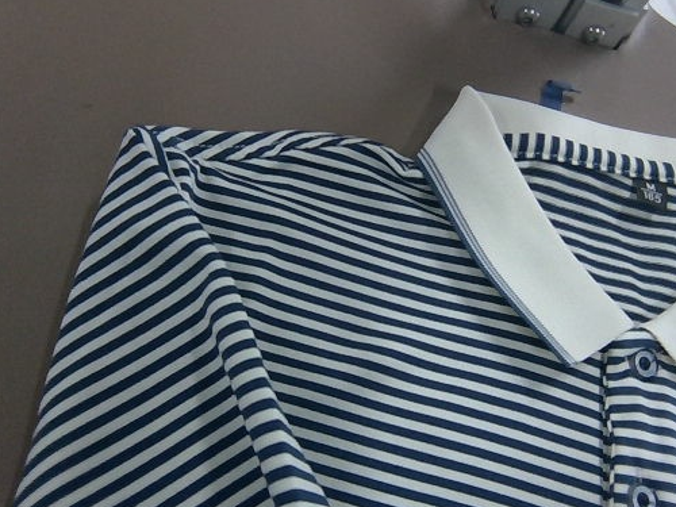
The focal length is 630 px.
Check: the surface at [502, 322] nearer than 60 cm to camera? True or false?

True

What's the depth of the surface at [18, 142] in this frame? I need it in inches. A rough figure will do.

9 in

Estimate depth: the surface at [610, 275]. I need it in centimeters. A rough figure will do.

25 cm

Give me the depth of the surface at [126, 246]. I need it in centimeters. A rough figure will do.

22 cm

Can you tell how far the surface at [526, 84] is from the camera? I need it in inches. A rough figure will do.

11 in

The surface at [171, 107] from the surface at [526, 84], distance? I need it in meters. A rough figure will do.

0.16 m

